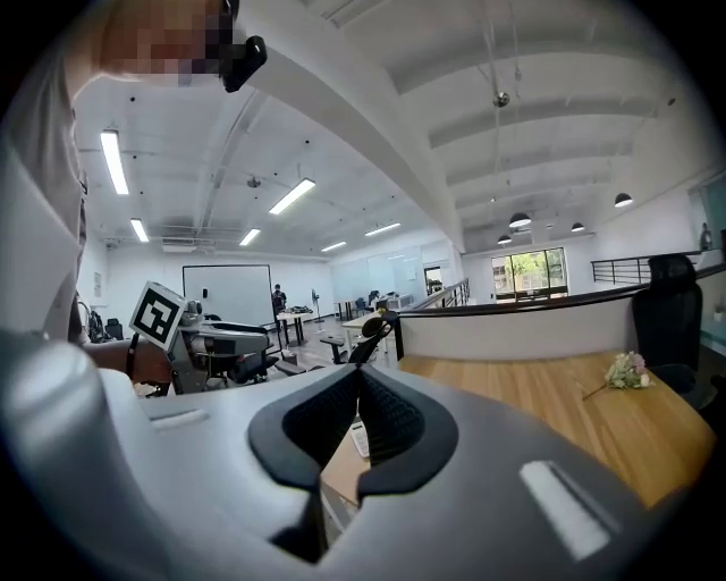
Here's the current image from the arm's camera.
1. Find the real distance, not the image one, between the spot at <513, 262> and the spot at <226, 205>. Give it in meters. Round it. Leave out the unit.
9.5
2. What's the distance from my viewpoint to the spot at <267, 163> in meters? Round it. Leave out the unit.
2.6
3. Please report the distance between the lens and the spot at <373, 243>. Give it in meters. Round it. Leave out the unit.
6.1
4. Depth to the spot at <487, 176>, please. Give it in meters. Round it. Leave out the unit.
3.4
